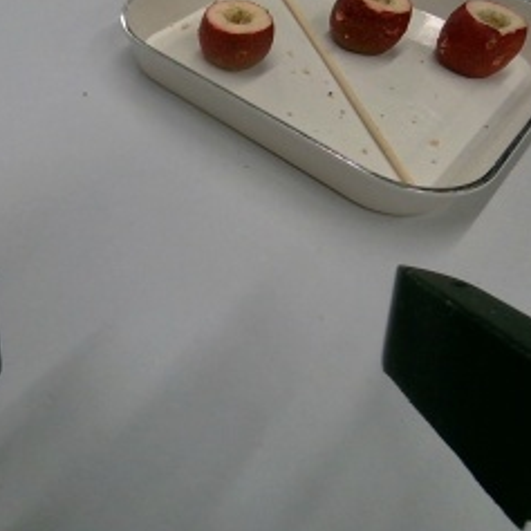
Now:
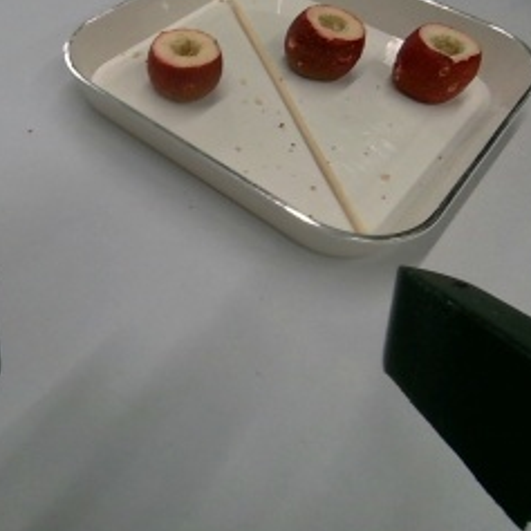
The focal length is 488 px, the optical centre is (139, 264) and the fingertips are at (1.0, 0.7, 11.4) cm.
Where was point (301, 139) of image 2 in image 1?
[350, 106]
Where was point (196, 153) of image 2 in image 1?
[251, 109]
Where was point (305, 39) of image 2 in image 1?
[354, 11]
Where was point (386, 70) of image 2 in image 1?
[429, 47]
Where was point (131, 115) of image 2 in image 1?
[186, 75]
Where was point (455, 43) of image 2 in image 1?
[501, 18]
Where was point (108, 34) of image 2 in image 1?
[161, 2]
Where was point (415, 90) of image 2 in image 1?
[460, 64]
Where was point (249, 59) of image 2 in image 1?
[295, 33]
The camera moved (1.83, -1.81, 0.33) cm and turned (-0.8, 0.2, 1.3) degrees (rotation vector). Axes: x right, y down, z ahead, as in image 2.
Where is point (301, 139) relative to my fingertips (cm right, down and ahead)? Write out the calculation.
In image 1: (350, 106)
Lens distortion: small
Without the rotation = (350, 106) rotated by (0.8, -0.2, -1.3) degrees = (345, 94)
Parallax in y = 94 - 139 = -45 px
Pixels from centre = 94 - 264 = -170 px
Depth = (focal length * move down - pixels from centre * move ahead) / parallax = (488 * (-1.81) - (-170) * 0.33) / (-45) = (-883.28 - (-56.1)) / (-45) = -827.18 / (-45) = 18.4 cm
Right of the camera = (x - centre x) * depth / focal length = (301 - 139) * 18.4 / 488 = 6.1 cm
Down from the camera = (y - centre y) * depth / focal length = (139 - 264) * 18.4 / 488 = -4.7 cm
From the fingertips = (right, down, depth) - fingertips = (6.1, -4.7, 18.4) - (1.0, 0.7, 11.4) = (5.1, -5.4, 7.0) cm
Would the fingertips close on that exact spot? no
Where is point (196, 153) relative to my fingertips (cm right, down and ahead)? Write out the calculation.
In image 1: (251, 109)
Lens distortion: small
Without the rotation = (251, 109) rotated by (0.8, -0.2, -1.3) degrees = (246, 99)
Parallax in y = 99 - 153 = -54 px
Pixels from centre = 99 - 264 = -165 px
Depth = (focal length * move down - pixels from centre * move ahead) / parallax = (488 * (-1.81) - (-165) * 0.33) / (-54) = (-883.28 - (-54.45)) / (-54) = -828.83 / (-54) = 15.3 cm
Right of the camera = (x - centre x) * depth / focal length = (196 - 139) * 15.3 / 488 = 1.8 cm
Down from the camera = (y - centre y) * depth / focal length = (153 - 264) * 15.3 / 488 = -3.5 cm
From the fingertips = (right, down, depth) - fingertips = (1.8, -3.5, 15.3) - (1.0, 0.7, 11.4) = (0.8, -4.2, 3.9) cm
Would the fingertips close on that exact spot? no
